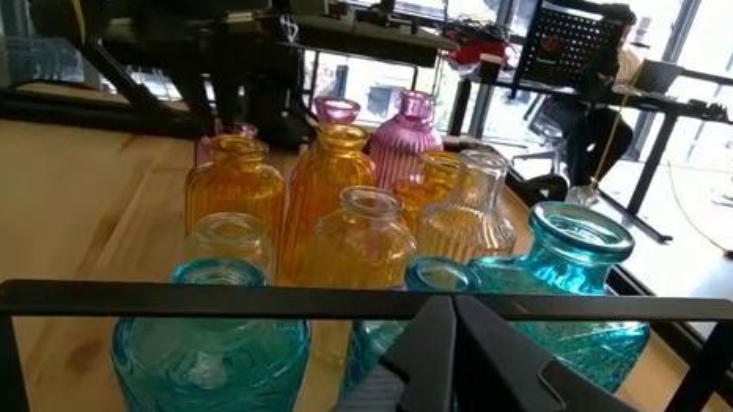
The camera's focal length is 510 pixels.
measured distance the surface at [601, 148] to the surface at [13, 198] = 129.2 in
the surface at [301, 128] vs the surface at [601, 148] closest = The surface at [301, 128]
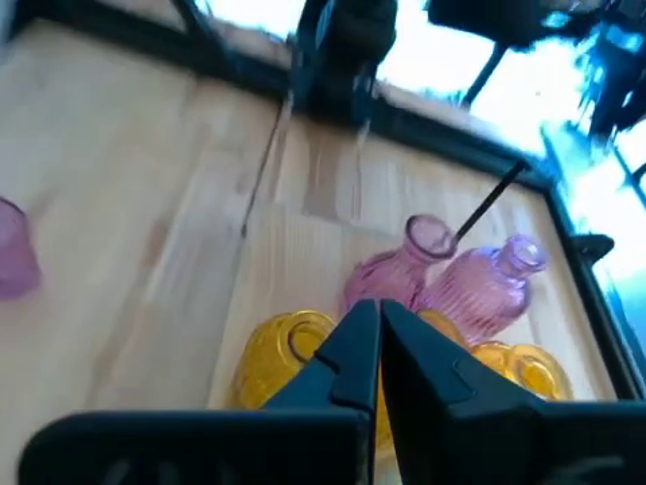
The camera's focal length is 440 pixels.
measured distance the surface at [263, 108] to the surface at [164, 324] = 13.2 in
the surface at [263, 108] vs the surface at [366, 235] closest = The surface at [366, 235]
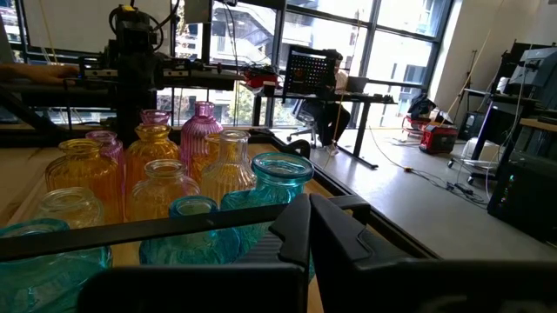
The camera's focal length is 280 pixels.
measured distance the surface at [371, 31] to the surface at [452, 189] = 105.8 in
the surface at [259, 167] vs the surface at [477, 63] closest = The surface at [259, 167]
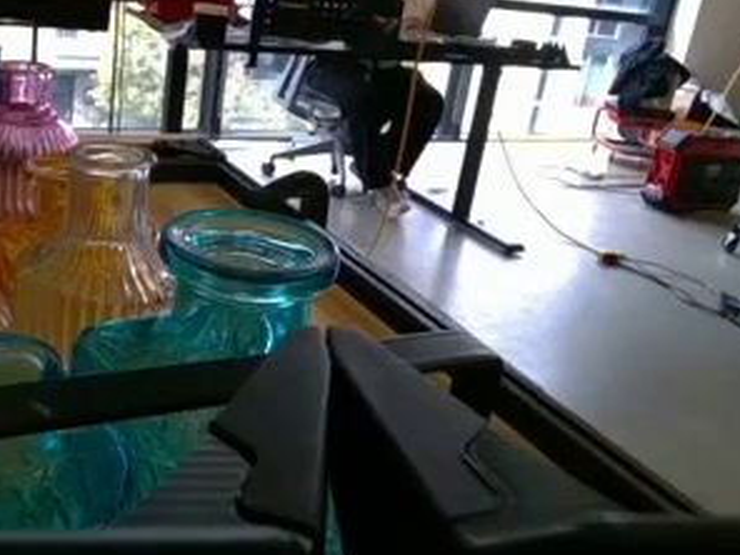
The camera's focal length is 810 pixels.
measured distance the surface at [48, 526] to the surface at [346, 278] = 18.0 in
the surface at [528, 271] vs the surface at [126, 466] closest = The surface at [126, 466]
